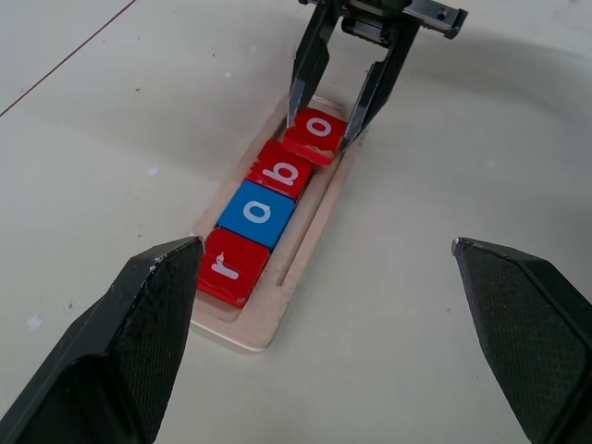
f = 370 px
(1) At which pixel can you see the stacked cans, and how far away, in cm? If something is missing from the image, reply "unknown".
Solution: unknown
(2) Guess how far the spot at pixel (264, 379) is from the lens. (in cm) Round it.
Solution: 16 centimeters.
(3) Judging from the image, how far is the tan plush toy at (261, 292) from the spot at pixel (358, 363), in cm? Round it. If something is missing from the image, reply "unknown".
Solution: unknown
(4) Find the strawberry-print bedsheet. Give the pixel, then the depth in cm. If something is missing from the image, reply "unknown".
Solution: unknown
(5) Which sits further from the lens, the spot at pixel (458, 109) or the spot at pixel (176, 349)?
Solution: The spot at pixel (458, 109).
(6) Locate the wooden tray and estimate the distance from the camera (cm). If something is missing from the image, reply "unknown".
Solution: (264, 329), 16 centimeters
